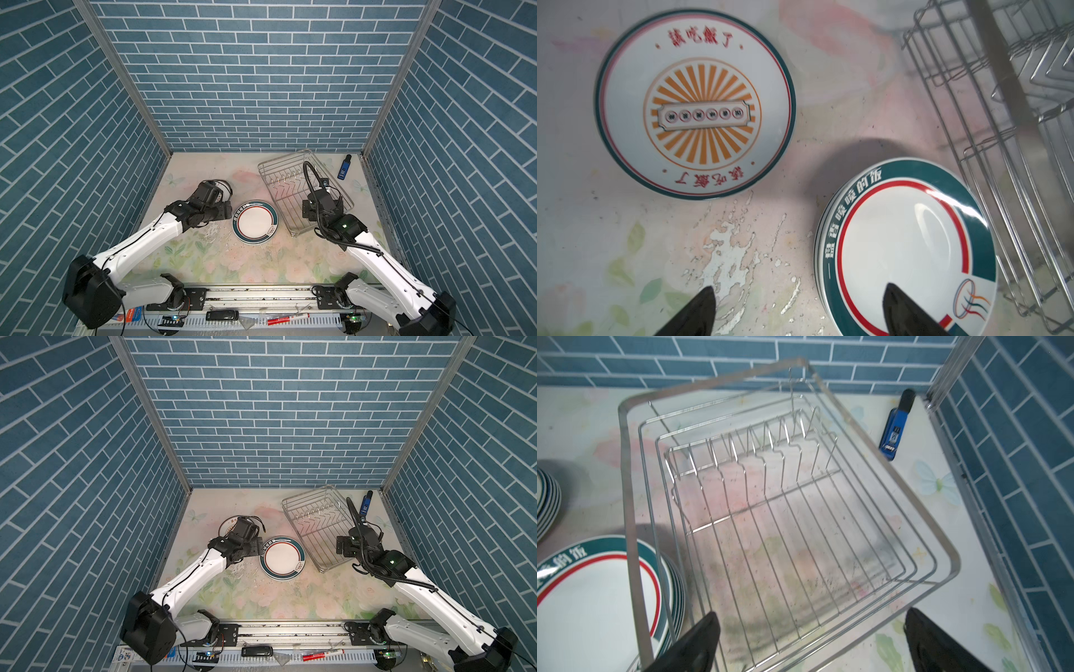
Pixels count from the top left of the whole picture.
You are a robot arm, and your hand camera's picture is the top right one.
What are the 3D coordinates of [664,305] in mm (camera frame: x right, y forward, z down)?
(-139, 195, 118)

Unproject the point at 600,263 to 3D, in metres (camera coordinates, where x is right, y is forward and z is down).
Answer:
(-0.201, 0.191, 0.075)

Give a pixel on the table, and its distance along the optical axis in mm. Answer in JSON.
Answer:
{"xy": [624, 247], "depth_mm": 196}

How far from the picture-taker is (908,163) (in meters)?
0.209

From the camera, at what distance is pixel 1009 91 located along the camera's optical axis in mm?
143

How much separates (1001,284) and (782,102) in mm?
374

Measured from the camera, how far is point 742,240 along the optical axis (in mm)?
214

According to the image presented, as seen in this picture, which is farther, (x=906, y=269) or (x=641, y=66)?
(x=906, y=269)

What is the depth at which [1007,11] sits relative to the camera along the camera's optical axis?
1.027ft

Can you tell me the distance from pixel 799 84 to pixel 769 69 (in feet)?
0.179

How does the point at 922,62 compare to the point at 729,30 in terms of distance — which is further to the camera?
the point at 922,62

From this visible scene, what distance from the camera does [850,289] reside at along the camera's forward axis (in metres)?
0.208

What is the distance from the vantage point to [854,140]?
24.9 cm

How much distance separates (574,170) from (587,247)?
0.076 metres

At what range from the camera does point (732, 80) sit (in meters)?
0.201

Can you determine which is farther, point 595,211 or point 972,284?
point 972,284

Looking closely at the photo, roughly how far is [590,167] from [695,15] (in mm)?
183

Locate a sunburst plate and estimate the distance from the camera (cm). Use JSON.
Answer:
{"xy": [695, 104], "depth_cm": 19.3}

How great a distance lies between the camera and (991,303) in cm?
20.6
